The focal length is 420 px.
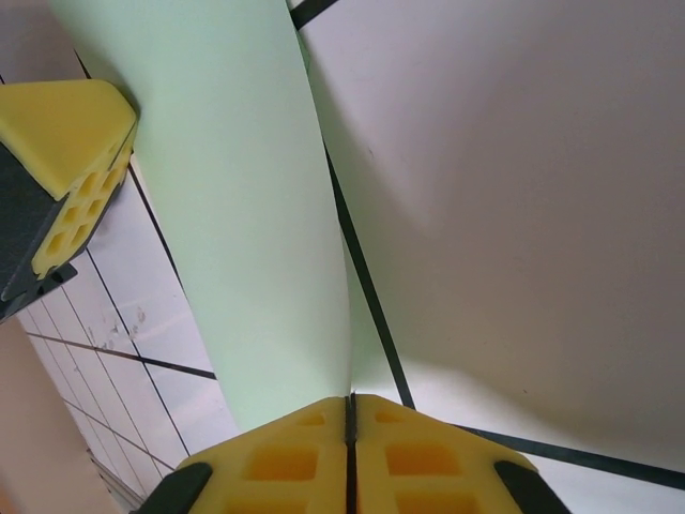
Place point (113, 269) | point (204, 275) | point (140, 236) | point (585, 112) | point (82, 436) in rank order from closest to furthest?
1. point (585, 112)
2. point (204, 275)
3. point (140, 236)
4. point (113, 269)
5. point (82, 436)

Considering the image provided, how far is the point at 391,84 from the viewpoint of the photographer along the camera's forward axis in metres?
0.079

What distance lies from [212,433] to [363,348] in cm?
14.8

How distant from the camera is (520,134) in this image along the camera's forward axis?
0.068 meters

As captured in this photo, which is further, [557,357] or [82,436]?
[82,436]

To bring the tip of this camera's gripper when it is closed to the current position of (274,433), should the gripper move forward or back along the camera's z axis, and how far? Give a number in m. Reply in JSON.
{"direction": "back", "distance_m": 0.021}

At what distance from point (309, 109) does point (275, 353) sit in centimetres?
8.3

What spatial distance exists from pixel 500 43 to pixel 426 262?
4.3cm

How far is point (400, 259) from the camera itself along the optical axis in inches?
3.70

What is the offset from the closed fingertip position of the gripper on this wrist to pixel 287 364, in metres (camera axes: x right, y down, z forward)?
(-0.020, 0.000, 0.048)

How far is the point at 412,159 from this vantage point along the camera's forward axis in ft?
0.270

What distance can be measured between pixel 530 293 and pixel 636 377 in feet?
0.071

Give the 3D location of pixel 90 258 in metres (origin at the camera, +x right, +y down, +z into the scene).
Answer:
(-0.144, -0.002, 0.240)

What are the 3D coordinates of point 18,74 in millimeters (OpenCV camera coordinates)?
(-153, -88, 198)

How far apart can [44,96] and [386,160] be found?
104 millimetres

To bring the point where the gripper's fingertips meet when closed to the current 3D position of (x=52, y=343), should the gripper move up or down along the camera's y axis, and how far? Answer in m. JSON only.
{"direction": "down", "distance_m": 0.051}

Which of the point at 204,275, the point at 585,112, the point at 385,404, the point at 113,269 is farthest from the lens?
the point at 113,269

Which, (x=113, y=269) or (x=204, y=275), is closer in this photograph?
(x=204, y=275)

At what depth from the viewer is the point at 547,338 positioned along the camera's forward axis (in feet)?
0.259

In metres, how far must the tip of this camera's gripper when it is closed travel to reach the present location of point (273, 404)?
0.074

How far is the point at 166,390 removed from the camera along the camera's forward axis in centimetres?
24.4

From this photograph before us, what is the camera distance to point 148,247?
18.0 centimetres

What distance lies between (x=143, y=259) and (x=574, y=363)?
17.4 centimetres

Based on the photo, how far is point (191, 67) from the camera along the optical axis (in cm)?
11.4

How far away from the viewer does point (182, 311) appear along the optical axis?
7.23 inches

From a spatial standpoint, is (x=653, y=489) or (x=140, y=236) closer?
(x=653, y=489)

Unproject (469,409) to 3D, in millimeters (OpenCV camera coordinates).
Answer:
(30, 35, 99)
